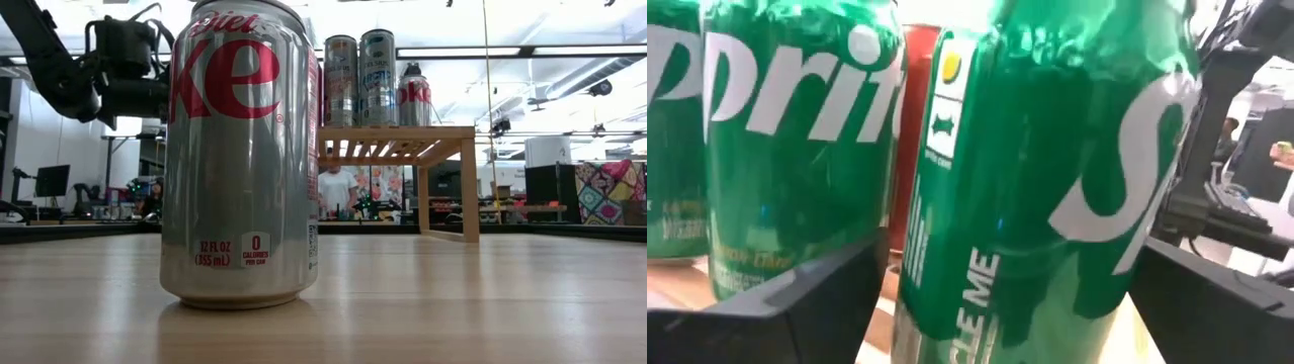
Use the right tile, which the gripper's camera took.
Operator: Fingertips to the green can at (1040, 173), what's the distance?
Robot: The fingertips are 0.050m from the green can at (1040, 173).
